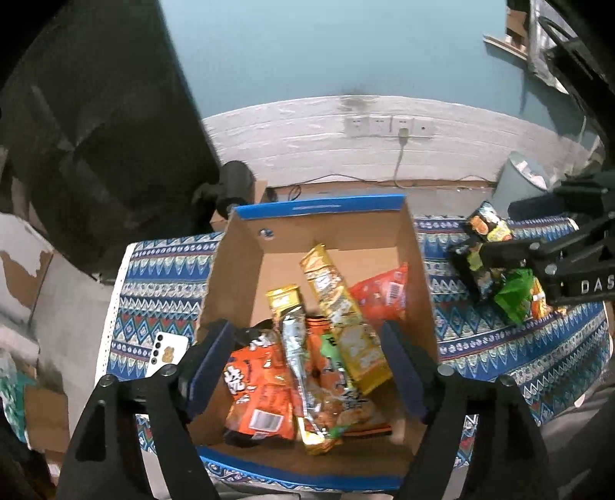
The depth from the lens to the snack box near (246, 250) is 337 millimetres.
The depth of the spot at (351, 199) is 271 millimetres.
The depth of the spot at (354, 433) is 191 millimetres.
